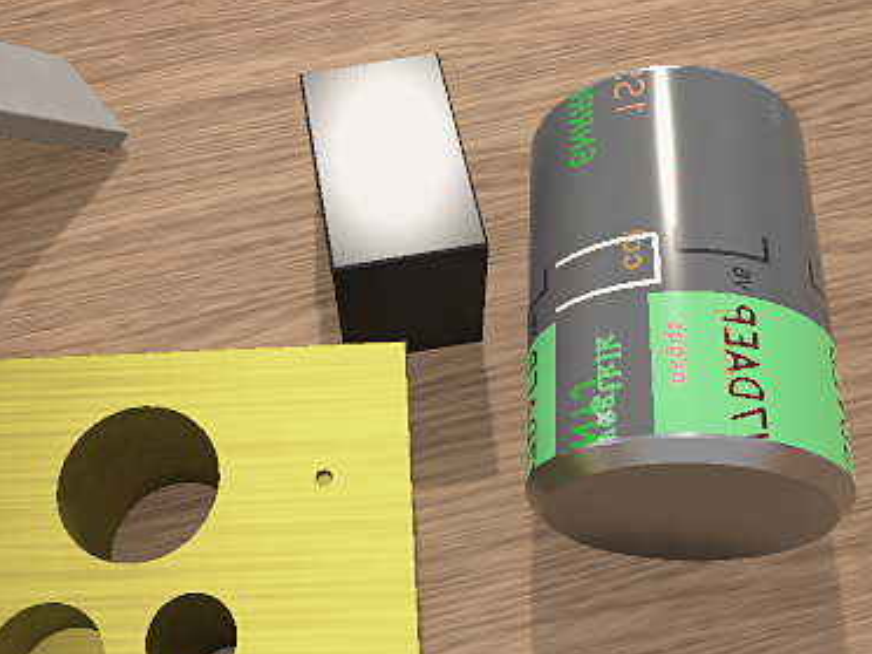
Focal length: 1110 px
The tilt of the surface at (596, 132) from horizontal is 37 deg.
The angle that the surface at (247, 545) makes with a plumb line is 90 deg.
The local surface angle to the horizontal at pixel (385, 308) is 90 deg.
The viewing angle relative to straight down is 28 deg.
